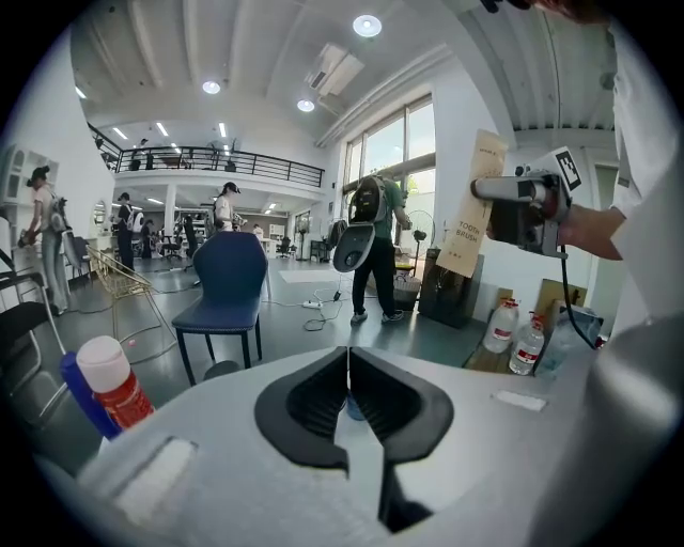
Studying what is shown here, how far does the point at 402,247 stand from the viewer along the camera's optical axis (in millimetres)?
3053

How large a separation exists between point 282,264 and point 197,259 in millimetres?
3928

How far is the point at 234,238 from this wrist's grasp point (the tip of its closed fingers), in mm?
1065

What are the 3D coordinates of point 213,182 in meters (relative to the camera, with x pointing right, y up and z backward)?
(-4.094, 2.720, -3.861)

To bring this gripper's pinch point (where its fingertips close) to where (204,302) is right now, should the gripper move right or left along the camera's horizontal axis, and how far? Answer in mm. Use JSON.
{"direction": "left", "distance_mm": 778}

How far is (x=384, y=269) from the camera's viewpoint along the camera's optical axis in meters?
1.493

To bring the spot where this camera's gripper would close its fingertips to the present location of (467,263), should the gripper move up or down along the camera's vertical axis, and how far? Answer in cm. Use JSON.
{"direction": "up", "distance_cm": 6.0}

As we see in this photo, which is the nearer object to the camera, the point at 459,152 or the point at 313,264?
the point at 459,152

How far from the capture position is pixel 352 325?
1.561m

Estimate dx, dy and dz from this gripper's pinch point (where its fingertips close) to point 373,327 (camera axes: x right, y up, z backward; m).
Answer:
(0.293, -0.543, -1.444)

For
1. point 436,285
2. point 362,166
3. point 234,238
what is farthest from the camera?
point 362,166

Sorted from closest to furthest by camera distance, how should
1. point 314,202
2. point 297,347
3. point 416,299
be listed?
point 297,347 → point 416,299 → point 314,202

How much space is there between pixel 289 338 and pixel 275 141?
6315 mm

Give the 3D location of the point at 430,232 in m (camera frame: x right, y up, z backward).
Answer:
(1.632, 0.686, -2.789)

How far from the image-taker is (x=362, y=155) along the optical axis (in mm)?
4360

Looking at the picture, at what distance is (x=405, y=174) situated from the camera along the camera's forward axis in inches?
123.72

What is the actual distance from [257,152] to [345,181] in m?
3.248

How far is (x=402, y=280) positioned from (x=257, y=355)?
1753 millimetres

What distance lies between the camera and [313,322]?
1551 millimetres

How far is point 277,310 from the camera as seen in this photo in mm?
1693

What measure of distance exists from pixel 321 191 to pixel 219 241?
5568 millimetres

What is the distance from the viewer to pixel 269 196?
5.373m

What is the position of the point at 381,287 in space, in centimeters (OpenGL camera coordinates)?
(36.9, -19.2, -156.1)

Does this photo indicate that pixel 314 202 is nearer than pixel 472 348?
No

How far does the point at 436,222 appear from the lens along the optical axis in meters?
2.408

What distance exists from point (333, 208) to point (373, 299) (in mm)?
3785
